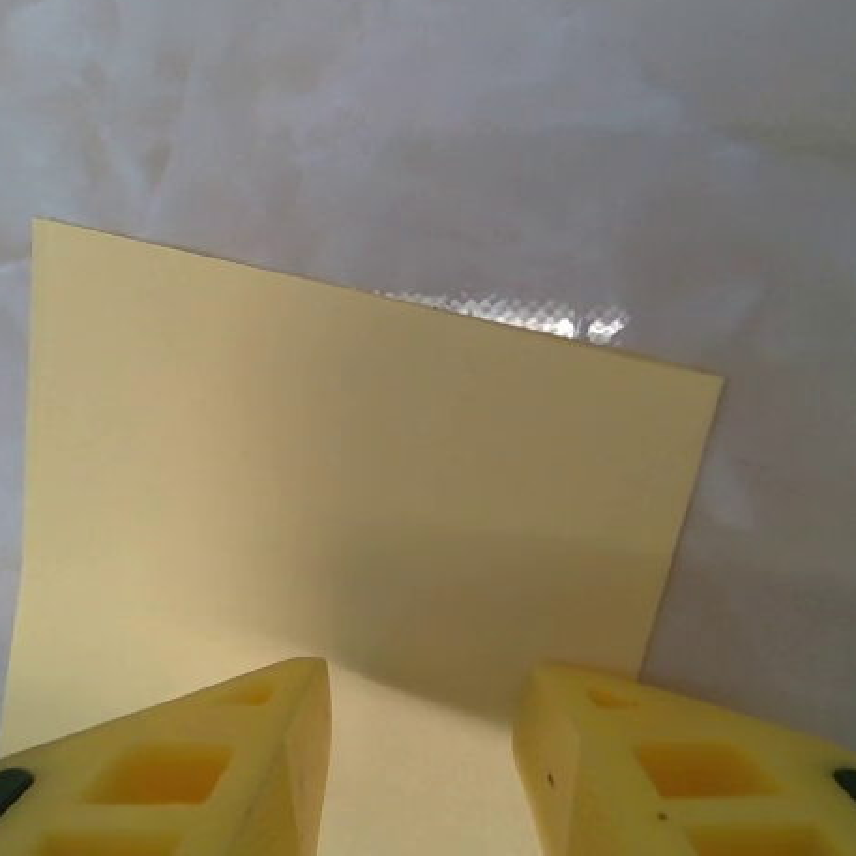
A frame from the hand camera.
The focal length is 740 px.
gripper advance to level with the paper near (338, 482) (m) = 0.012
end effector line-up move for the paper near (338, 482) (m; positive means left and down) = (+0.012, -0.024)
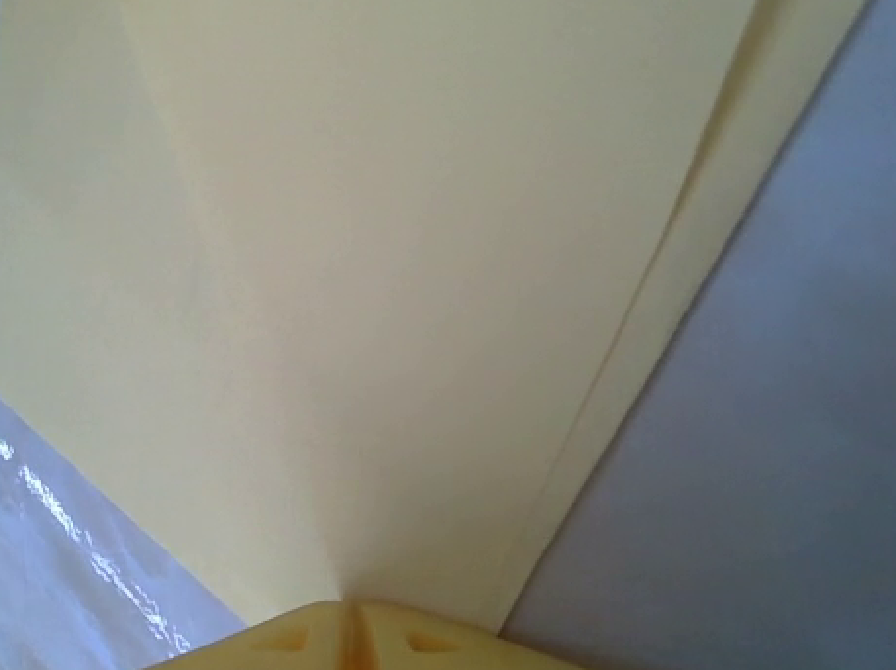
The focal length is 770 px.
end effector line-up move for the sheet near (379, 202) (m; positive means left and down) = (-0.001, -0.052)
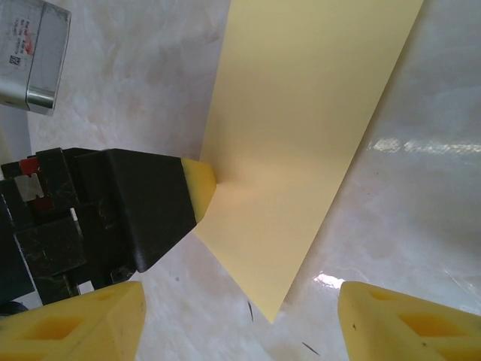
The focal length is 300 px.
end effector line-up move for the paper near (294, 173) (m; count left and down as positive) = (-0.026, -0.013)
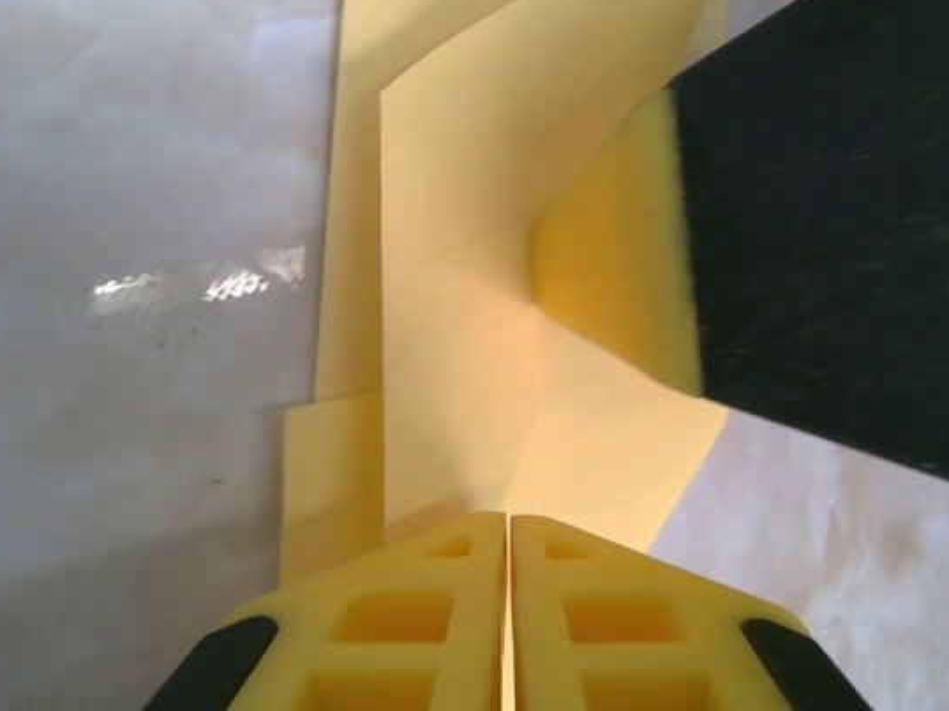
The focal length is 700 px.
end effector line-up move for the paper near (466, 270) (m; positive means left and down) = (+0.007, -0.026)
